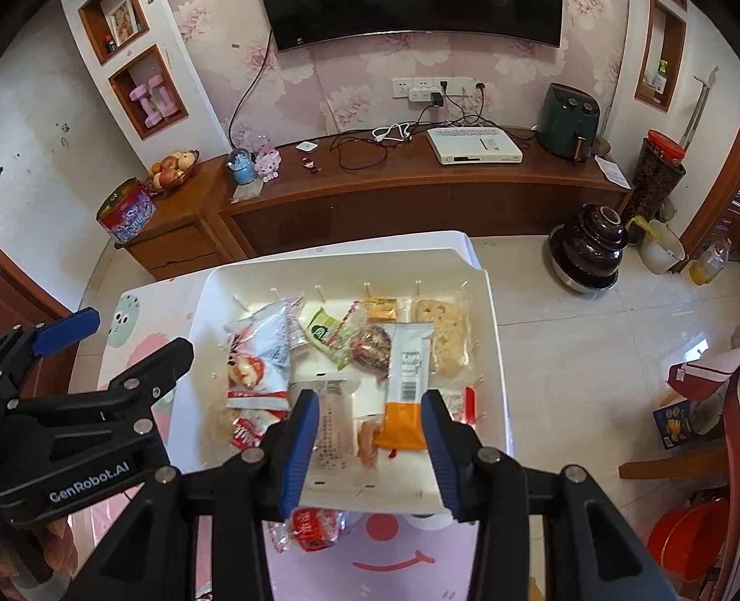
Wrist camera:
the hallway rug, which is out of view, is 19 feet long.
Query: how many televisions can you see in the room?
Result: there is one television.
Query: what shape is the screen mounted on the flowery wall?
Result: a wide rectangle
Query: What's the distance from my viewpoint to the white-and-orange bar located at (x=408, y=374)?
Result: 27.8 cm
Query: So how far away from us is pixel (x=115, y=239) in this picture?
Result: 86.7 cm
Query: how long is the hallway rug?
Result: 19 feet
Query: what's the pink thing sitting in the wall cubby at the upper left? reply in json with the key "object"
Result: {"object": "dumbbells"}
